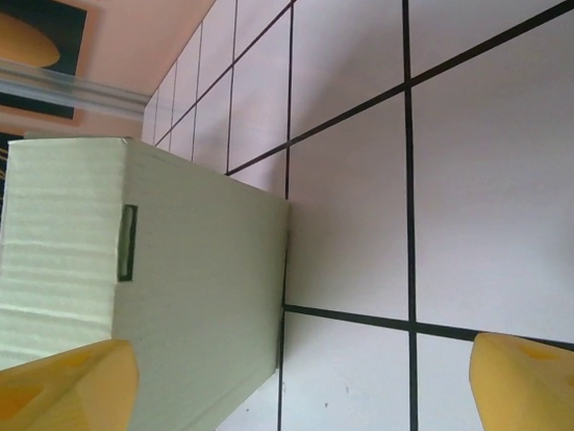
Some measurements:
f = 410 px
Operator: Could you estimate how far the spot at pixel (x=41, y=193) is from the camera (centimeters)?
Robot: around 12.2 cm
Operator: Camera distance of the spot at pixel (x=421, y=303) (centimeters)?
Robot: around 15.7 cm
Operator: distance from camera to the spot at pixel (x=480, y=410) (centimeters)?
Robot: around 9.0 cm
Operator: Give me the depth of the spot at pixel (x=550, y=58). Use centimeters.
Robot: around 12.3 cm
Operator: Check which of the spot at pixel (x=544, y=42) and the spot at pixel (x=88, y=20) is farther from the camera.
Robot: the spot at pixel (x=88, y=20)
